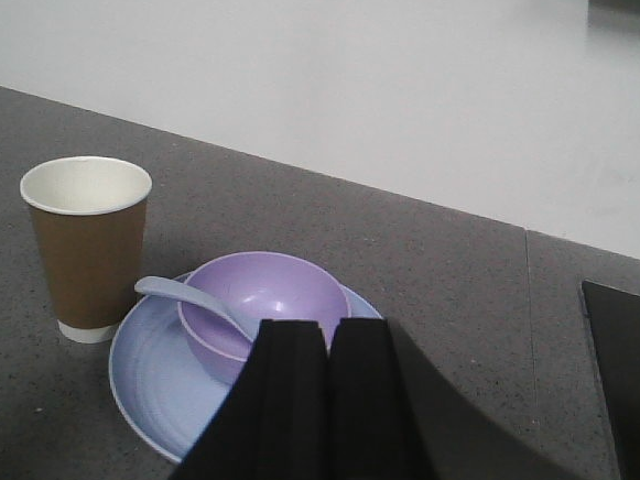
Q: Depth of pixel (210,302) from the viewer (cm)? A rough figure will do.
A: That's 42 centimetres.
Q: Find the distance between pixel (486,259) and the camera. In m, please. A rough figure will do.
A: It's roughly 0.65 metres from the lens.
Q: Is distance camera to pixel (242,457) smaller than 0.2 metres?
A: Yes
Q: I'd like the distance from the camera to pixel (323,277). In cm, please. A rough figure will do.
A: Looks like 47 centimetres.
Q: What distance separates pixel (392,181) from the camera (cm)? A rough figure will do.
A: That's 76 centimetres.
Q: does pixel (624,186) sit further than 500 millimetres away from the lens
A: Yes
